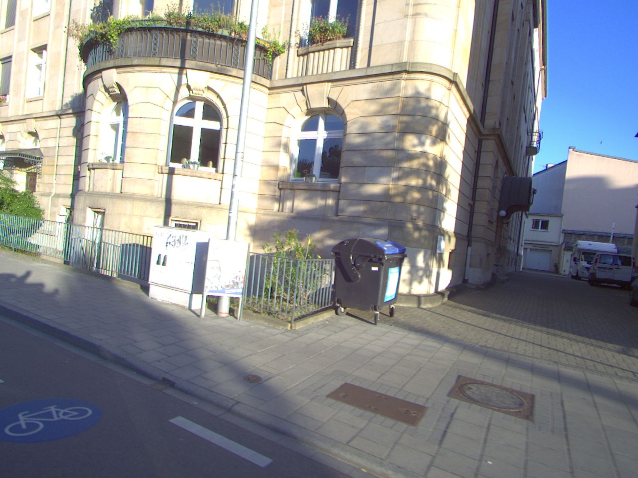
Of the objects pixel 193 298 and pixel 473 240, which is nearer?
pixel 193 298

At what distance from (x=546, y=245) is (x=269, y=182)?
46729 mm

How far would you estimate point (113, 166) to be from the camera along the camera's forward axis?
10673mm

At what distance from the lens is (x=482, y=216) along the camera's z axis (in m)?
13.5

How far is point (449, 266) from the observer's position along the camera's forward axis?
11.8 metres

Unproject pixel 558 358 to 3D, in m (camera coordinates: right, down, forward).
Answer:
(3.69, 1.78, 6.22)

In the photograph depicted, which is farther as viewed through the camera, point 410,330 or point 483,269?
point 483,269

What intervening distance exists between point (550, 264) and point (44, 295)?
5291 cm

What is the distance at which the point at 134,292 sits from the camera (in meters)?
7.73

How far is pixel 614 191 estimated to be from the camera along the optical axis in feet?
150

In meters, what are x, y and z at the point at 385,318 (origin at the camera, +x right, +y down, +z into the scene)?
(1.28, 1.49, 7.65)

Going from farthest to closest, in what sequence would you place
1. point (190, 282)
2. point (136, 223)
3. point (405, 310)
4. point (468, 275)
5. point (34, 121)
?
point (34, 121) → point (468, 275) → point (136, 223) → point (405, 310) → point (190, 282)

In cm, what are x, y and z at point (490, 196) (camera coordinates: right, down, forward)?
(583, -139, 1377)

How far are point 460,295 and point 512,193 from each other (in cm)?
692

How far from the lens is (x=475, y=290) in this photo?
13.0m

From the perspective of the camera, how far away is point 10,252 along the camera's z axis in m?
11.7

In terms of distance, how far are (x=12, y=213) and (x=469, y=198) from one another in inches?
683

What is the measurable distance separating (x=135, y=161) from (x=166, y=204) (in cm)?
144

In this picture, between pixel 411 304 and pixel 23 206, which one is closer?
pixel 411 304

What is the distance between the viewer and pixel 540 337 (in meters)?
7.42

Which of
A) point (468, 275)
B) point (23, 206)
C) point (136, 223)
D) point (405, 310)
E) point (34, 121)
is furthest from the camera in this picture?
point (34, 121)

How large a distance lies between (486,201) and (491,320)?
5.92 metres

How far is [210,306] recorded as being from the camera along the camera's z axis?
7028mm
